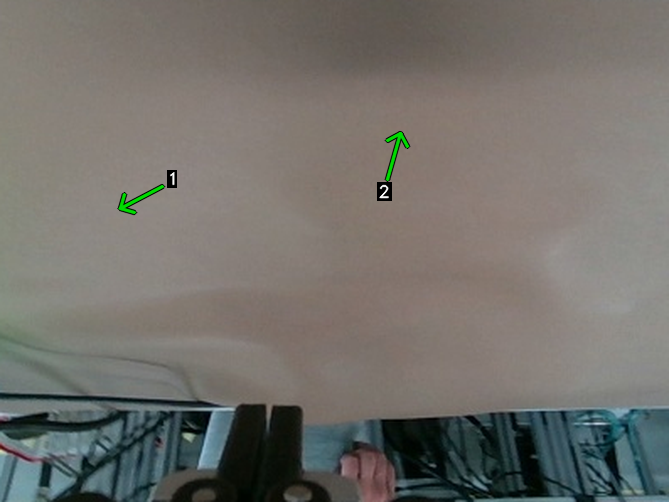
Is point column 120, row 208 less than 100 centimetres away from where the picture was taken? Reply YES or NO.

YES

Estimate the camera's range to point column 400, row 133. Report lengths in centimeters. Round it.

38 centimetres

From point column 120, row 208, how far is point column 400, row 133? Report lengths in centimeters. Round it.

19 centimetres

